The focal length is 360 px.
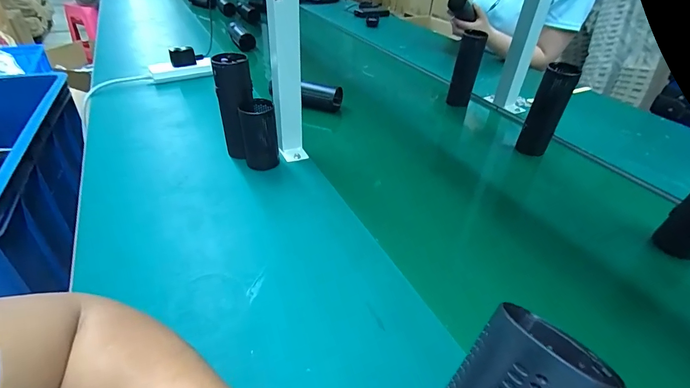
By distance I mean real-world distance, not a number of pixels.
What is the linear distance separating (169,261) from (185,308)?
0.082 metres

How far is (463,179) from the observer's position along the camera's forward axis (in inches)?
30.17

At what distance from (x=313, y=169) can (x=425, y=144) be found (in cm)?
32.2

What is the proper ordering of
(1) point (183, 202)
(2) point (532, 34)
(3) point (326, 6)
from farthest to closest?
(3) point (326, 6) → (2) point (532, 34) → (1) point (183, 202)

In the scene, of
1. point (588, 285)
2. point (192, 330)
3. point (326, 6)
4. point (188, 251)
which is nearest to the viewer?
point (192, 330)

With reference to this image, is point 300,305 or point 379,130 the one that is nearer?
point 300,305

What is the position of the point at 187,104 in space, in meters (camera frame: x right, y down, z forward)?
(-0.339, -0.191, 0.774)

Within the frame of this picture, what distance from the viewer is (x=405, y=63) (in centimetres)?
115.8

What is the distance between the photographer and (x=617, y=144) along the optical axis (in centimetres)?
74.0

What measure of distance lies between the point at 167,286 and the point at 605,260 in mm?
635

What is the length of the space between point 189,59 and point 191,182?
476 mm

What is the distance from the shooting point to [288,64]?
22.52 inches

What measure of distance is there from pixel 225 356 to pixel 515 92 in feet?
2.611

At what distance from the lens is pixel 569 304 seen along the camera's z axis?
0.583 metres

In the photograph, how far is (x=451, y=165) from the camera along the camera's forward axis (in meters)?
0.781

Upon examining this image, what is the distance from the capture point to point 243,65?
20.89 inches

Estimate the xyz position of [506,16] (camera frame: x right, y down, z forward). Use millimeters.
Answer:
(512, -562, 1141)

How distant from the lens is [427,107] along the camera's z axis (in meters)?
1.266

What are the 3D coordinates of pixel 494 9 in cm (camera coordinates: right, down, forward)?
(47.7, -58.9, 114.8)

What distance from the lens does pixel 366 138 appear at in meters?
0.799

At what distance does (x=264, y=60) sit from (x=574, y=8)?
93.4 centimetres

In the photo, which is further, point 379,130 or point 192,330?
point 379,130
